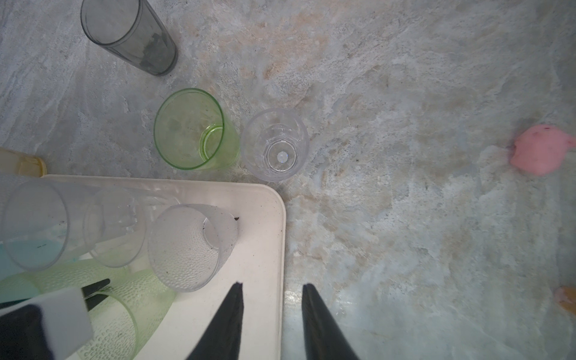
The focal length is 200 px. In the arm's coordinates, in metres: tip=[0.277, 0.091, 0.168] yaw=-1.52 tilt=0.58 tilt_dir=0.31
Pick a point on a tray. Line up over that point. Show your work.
Tray: pixel (253, 266)
Spot straight below the gripper: (291, 234)
Error right in the image ≈ -0.048 m
Error up in the image ≈ -0.038 m
Image right, in the arm's axes = (cos(yaw), sin(yaw)) = (cos(-1.52), sin(-1.52)) = (0.051, -0.999)
Image up, in the arm's axes = (-sin(yaw), cos(yaw)) = (0.999, 0.051)
Move = error right · image right + error up · image up = -0.048 · (0.051, -0.999) + (-0.038) · (0.999, 0.051) = (-0.040, 0.046) m
New position = tip + move = (0.277, 0.091) + (-0.040, 0.046) = (0.237, 0.137) m
Length of the move = √((-0.040)² + 0.046²) = 0.061 m
Already lined up (within 0.02 m)? 0.061 ≥ 0.02, so no
